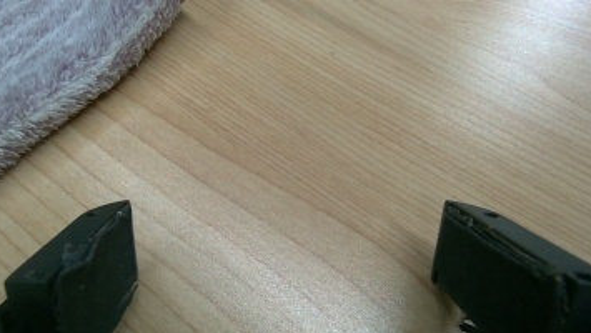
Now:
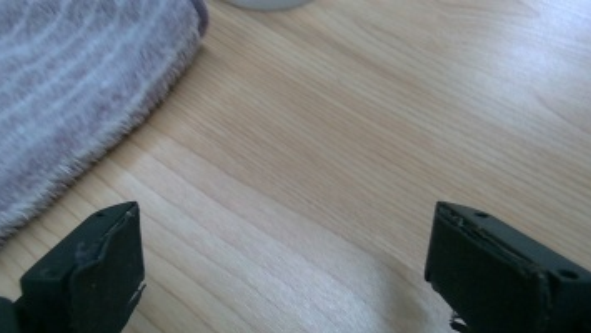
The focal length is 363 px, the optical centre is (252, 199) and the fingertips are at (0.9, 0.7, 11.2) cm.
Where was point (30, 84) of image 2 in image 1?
out of view
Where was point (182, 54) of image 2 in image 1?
[159, 13]
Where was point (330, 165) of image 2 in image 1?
[322, 141]
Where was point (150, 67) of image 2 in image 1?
[122, 24]
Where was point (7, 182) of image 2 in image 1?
out of view
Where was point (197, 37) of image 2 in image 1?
out of view
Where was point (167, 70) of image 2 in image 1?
[142, 30]
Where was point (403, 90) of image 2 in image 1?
[401, 66]
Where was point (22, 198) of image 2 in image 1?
out of view
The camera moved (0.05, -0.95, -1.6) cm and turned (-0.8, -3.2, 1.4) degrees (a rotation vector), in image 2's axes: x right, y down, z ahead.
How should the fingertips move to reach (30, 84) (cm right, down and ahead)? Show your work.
In image 1: out of view, so can't triangulate
Estimated depth ≈ 15.1 cm
Right of the camera = (x - centre x) × depth / focal length = (30 - 252) × 15.1 / 363 = -9.2 cm
Down from the camera = (y - centre y) × depth / focal length = (84 - 199) × 15.1 / 363 = -4.8 cm
From the fingertips = (right, down, depth) - fingertips = (-9.2, -4.8, 15.1) - (0.9, 0.7, 11.2) = (-10.1, -5.5, 3.9) cm
Between the fingers? no
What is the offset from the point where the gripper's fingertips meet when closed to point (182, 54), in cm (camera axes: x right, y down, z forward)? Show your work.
In image 1: (159, 13)
Lens distortion: small
Corrected for the turn = (159, 13) rotated by (0.8, 3.2, -1.4) degrees = (175, 11)
Disparity in y = 11 - 54 = -43 px
Pixels from centre = 11 - 199 = -188 px
Depth = (focal length × move down - pixels from centre × move ahead) / disparity = (363 × (-0.95) - (-188) × (-1.6)) / (-43) = (-344.85 - 300.8) / (-43) = -645.65 / (-43) = 15.0 cm
Right of the camera = (x - centre x) × depth / focal length = (182 - 252) × 15.0 / 363 = -2.9 cm
Down from the camera = (y - centre y) × depth / focal length = (54 - 199) × 15.0 / 363 = -6.0 cm
From the fingertips = (right, down, depth) - fingertips = (-2.9, -6.0, 15.0) - (0.9, 0.7, 11.2) = (-3.8, -6.7, 3.8) cm
Between the fingers? no
